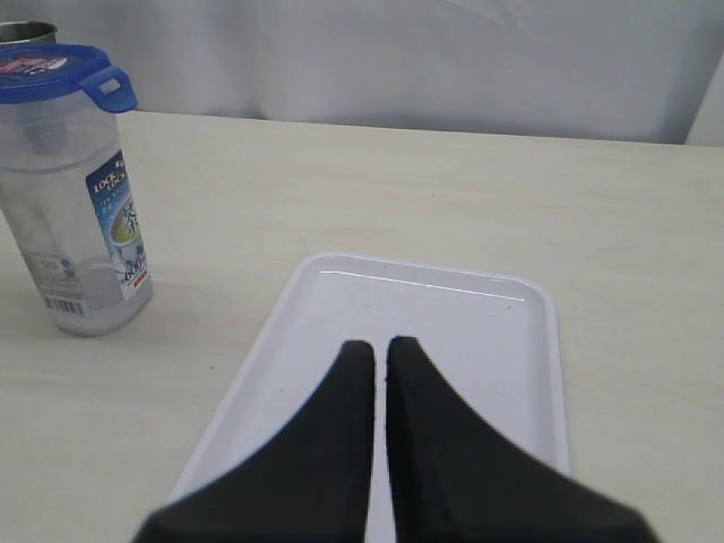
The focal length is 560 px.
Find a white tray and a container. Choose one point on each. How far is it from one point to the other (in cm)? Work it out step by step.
White tray: at (483, 327), depth ~ 40.3 cm
Container: at (69, 208), depth ~ 32.2 cm
Gap in the image plane ~ 26.7 cm
Depth gap = 40.3 - 32.2 = 8.1 cm
Total distance = sqrt(gap in the image plane**2 + depth gap**2) = sqrt(26.7**2 + 8.1**2) = 27.9 cm
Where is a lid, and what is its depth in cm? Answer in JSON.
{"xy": [39, 72], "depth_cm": 28.5}
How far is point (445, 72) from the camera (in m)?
0.676
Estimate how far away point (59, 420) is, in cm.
33.1
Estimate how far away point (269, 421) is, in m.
0.332
